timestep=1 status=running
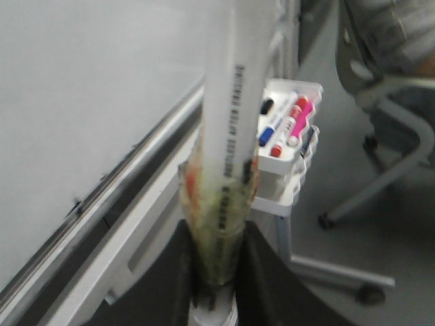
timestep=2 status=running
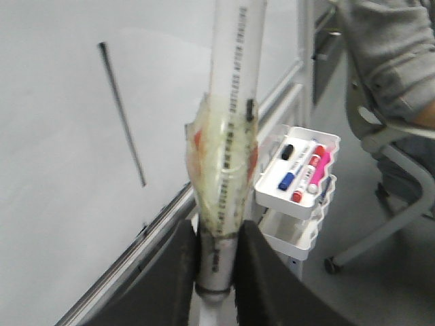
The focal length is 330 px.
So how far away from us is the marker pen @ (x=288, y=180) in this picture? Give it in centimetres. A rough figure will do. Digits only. 52
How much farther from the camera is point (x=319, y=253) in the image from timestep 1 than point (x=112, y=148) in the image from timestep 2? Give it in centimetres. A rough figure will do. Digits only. 88
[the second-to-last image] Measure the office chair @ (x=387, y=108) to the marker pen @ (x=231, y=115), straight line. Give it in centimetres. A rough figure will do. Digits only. 83
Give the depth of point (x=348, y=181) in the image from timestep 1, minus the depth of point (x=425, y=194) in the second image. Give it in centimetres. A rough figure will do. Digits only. 43
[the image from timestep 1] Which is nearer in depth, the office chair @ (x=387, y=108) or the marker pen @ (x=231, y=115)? marker pen
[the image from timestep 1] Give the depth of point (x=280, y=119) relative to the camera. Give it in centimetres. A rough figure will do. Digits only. 50
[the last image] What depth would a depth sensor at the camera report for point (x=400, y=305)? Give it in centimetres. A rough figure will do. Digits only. 105
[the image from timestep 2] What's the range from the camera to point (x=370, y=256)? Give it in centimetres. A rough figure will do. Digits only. 121
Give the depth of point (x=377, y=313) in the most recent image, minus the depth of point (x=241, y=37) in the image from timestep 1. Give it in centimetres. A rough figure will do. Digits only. 97
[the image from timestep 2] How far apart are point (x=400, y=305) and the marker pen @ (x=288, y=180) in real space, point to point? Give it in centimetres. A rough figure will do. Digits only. 83
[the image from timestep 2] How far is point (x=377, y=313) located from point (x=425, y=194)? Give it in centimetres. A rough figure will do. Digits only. 43
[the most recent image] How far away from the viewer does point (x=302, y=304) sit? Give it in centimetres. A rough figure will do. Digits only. 7
